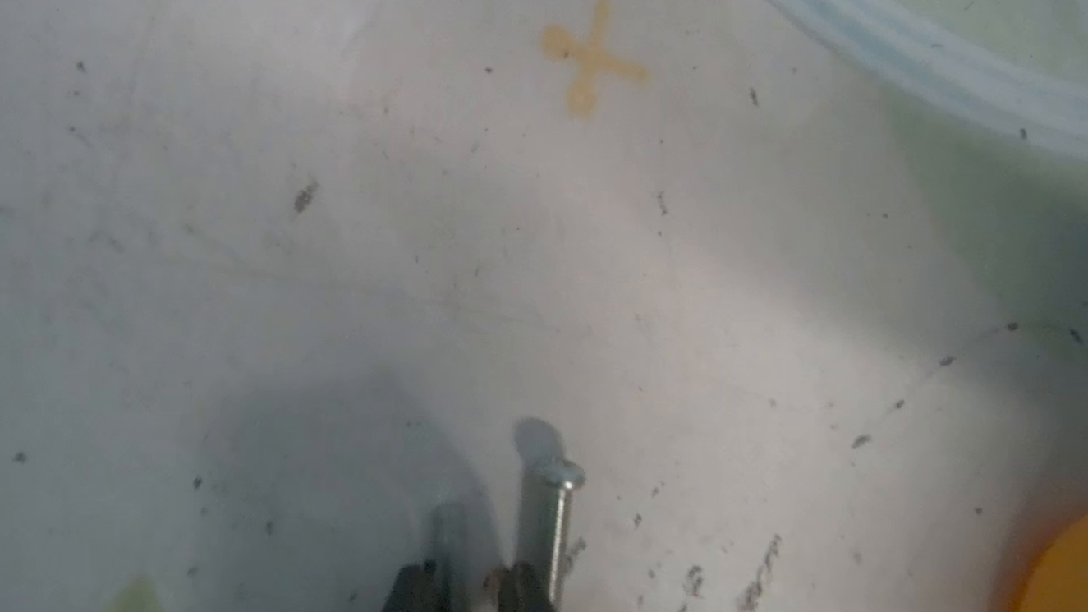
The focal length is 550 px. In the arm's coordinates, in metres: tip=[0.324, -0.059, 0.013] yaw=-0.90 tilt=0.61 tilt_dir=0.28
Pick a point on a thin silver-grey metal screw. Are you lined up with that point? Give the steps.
Thin silver-grey metal screw: at (557, 475)
Going straight down, the gripper lands at: (461, 562)
Gap right in the picture ≈ 0.019 m
Gap up in the picture ≈ 0.012 m
Picture right, in the arm's axes = (cos(yaw), sin(yaw)) = (cos(-0.90), sin(-0.90)) = (0.622, -0.783)
Picture up, in the arm's axes = (-sin(yaw), cos(yaw)) = (0.783, 0.622)
Move = gap right · picture right + gap up · picture up = 0.019 · (0.622, -0.783) + 0.012 · (0.783, 0.622) = (0.021, -0.007) m
New position = tip + move = (0.324, -0.059) + (0.021, -0.007) = (0.345, -0.066) m
Distance to move = √(0.021² + (-0.007)²) = 0.022 m
Lined up (within 0.02 m)? 0.022 ≥ 0.02, so no
